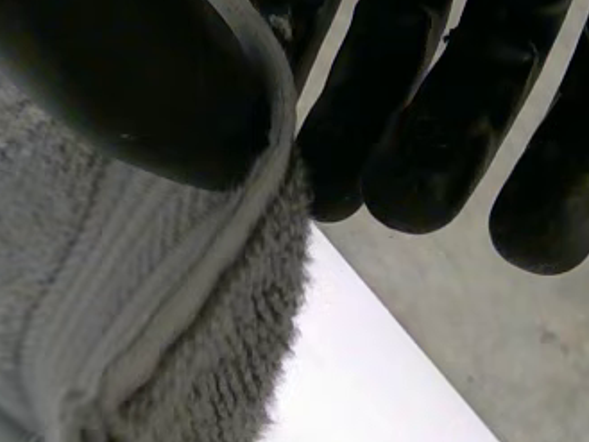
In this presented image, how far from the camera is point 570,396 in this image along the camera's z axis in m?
0.64

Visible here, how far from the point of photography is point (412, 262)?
700mm

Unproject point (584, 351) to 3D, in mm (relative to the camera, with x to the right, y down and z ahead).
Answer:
(267, 120, 630)

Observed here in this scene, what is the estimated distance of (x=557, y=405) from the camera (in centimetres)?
64.5

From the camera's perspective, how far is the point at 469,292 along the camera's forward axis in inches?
26.57

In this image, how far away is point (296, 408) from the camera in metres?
0.51

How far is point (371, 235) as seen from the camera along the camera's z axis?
717mm

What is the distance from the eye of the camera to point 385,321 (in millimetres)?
692

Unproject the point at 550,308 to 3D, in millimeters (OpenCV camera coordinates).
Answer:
(238, 82, 640)

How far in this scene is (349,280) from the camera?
70.4cm

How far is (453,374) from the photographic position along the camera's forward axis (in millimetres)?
690
